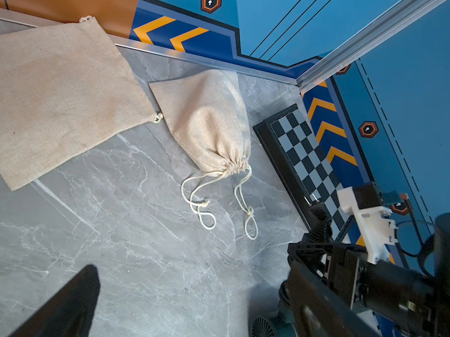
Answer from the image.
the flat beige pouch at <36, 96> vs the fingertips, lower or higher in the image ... higher
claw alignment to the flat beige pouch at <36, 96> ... left by 238 millimetres, up by 18 millimetres
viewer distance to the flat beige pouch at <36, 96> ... 320 millimetres
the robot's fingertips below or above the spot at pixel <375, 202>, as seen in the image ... below
